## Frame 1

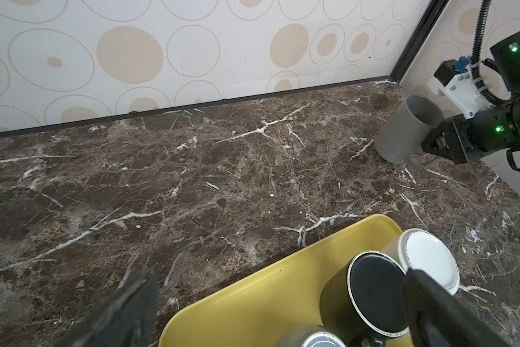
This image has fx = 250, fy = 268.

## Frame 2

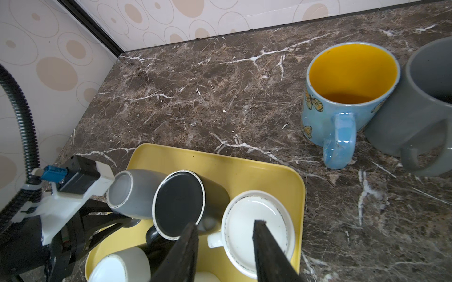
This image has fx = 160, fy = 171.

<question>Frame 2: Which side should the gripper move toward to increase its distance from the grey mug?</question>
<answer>Right</answer>
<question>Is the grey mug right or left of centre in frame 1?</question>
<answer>Right</answer>
